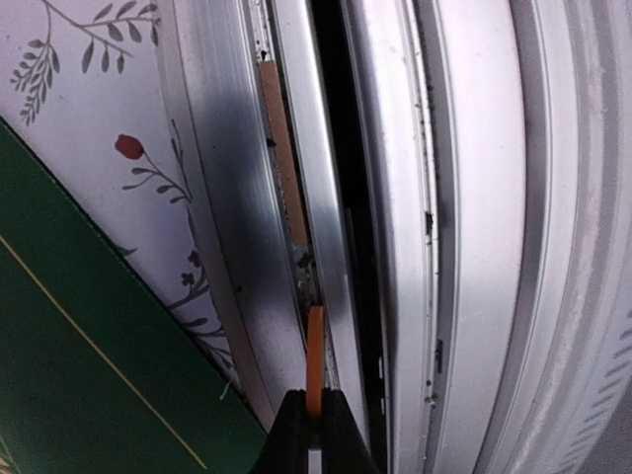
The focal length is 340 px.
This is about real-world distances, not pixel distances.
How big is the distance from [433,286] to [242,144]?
2.59 inches

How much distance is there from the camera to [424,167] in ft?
0.25

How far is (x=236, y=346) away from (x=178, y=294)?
2.6 cm

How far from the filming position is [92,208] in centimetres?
8.0

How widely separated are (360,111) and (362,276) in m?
0.05

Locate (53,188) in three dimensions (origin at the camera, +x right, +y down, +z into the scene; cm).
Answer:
(-7.4, -1.3, 7.6)

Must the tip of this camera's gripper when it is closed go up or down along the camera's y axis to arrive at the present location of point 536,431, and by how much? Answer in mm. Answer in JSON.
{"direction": "down", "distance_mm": 38}

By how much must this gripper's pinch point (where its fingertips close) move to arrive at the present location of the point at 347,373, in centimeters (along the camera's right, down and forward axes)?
(1.2, 0.1, 2.6)

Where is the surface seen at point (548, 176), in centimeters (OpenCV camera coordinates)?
(6.4, -1.5, 7.5)

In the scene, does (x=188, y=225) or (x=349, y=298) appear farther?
(x=349, y=298)

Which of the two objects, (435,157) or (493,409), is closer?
(435,157)

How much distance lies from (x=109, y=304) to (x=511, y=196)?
0.12 m

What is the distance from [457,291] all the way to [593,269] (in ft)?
0.17

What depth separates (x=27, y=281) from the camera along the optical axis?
0.09 meters

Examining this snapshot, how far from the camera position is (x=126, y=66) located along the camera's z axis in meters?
0.07

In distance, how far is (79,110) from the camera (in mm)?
71

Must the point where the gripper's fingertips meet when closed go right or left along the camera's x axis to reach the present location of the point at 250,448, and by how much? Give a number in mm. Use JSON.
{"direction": "left", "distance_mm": 24}

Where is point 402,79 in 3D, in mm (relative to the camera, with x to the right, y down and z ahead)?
(20, -35, 69)

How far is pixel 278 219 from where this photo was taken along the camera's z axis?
99 mm

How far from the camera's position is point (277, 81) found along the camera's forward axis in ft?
0.28

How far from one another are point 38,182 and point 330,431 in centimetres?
10.5

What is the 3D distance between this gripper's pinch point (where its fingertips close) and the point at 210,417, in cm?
4.0

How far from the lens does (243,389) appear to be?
3.97 inches

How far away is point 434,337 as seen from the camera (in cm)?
9.4

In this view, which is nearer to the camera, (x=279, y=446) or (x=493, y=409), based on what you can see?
(x=279, y=446)
